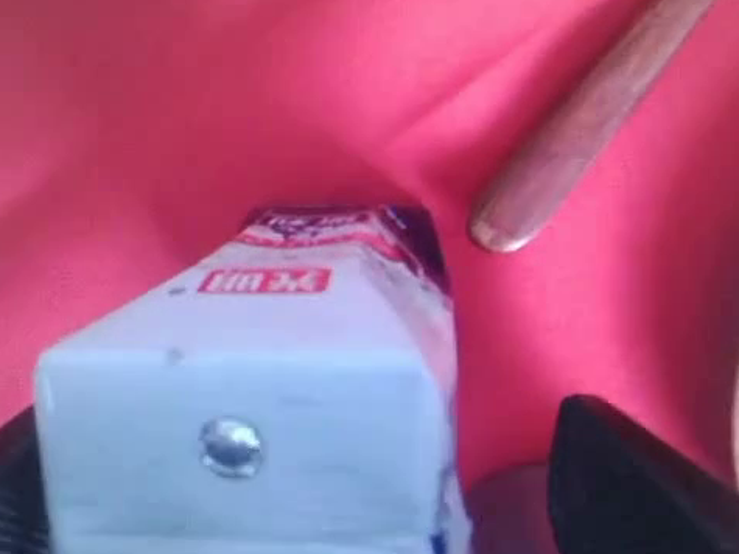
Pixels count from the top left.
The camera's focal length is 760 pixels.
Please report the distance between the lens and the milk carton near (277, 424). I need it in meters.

Approximately 0.081 meters.

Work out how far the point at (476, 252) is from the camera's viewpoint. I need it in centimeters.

Roughly 17.7 centimeters from the viewpoint.

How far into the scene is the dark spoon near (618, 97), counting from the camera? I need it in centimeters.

Somewhere near 16.5 centimeters.

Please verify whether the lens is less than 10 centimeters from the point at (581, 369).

No

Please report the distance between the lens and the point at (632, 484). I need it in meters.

0.096 meters.

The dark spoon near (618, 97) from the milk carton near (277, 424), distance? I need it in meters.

My estimate is 0.117 meters.

